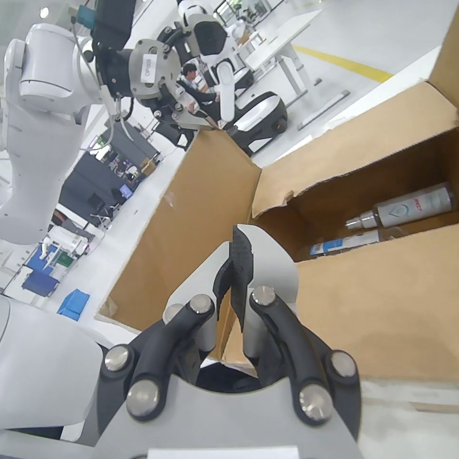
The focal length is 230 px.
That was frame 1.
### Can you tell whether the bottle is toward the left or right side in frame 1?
Right.

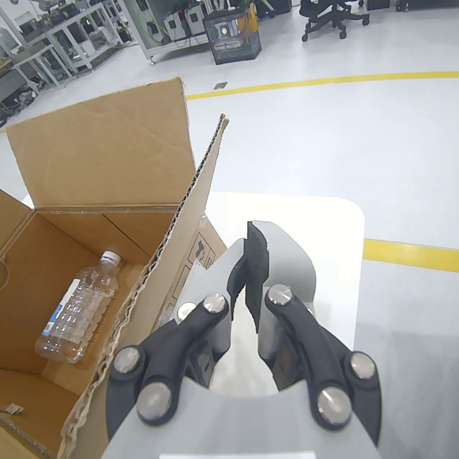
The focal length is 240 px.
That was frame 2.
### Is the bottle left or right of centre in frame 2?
Left.

